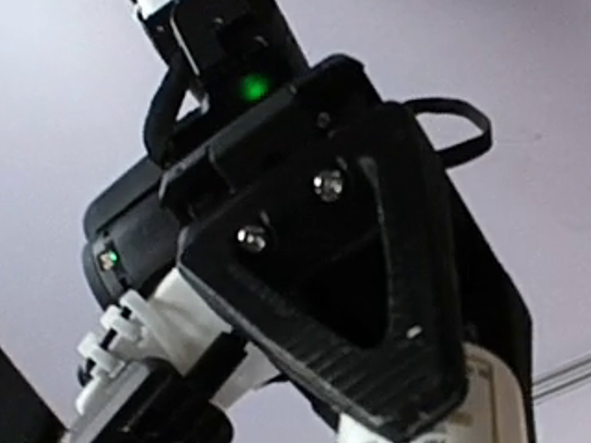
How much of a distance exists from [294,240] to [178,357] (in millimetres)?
62

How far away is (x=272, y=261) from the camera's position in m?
0.14

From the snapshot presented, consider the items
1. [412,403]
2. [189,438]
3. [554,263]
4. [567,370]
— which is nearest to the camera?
[412,403]

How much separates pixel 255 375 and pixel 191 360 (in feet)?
0.08

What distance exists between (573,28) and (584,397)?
0.53 m

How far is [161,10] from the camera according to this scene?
0.29 meters

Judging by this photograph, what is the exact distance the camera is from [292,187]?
0.458 ft

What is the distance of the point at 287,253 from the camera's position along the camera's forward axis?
140 mm

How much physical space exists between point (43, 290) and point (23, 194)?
0.471ft

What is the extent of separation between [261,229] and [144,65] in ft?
1.92

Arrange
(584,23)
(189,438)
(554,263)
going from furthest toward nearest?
(554,263), (584,23), (189,438)

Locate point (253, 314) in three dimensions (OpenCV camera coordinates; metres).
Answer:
(-0.008, 0.018, 0.124)

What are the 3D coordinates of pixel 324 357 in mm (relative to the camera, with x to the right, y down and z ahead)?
(5, 24, 107)

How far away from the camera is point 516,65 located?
669 millimetres

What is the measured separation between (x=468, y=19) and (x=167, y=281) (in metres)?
0.57

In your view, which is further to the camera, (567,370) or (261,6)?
(567,370)

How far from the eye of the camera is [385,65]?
68.0 cm

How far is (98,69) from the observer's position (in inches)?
26.62

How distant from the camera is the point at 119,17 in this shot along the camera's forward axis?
2.130 feet

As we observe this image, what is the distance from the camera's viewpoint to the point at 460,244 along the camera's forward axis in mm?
161

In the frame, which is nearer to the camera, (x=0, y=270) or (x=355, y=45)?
(x=355, y=45)

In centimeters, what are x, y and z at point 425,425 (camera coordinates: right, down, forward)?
(1.9, 3.1, 8.9)

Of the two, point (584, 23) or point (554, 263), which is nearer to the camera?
point (584, 23)
